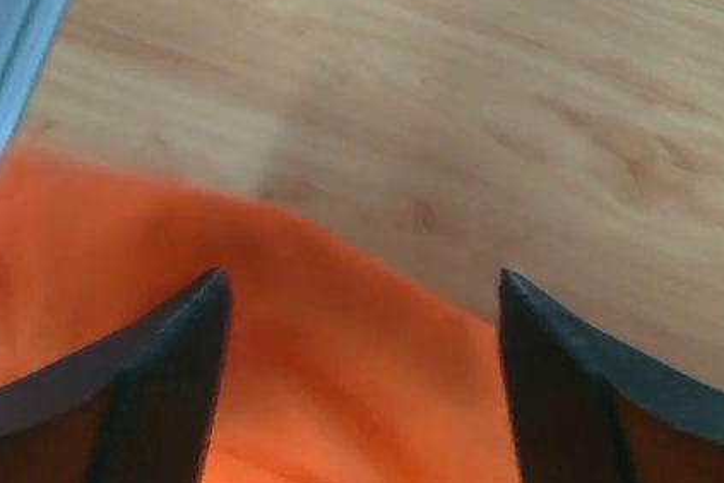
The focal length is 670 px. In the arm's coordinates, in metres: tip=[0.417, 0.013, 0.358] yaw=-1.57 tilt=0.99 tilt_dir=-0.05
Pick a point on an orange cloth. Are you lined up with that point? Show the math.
Orange cloth: at (362, 482)
Spot straight below the gripper: (330, 284)
Error right in the picture ~ 0.024 m
Error up in the picture ~ -0.134 m
Picture right, in the arm's axes = (cos(yaw), sin(yaw)) = (cos(-1.57), sin(-1.57)) = (0.001, -1.000)
Picture up, in the arm's axes = (-sin(yaw), cos(yaw)) = (1.000, 0.001)
Move = error right * picture right + error up * picture up = 0.024 * (0.001, -1.000) + (-0.134) * (1.000, 0.001) = (-0.134, -0.024) m
Target = tip + move = (0.417, 0.013) + (-0.134, -0.024) = (0.283, -0.011) m
Distance to move = sqrt((-0.134)**2 + (-0.024)**2) = 0.136 m
Lined up (within 0.02 m)? 0.136 >= 0.02, so no
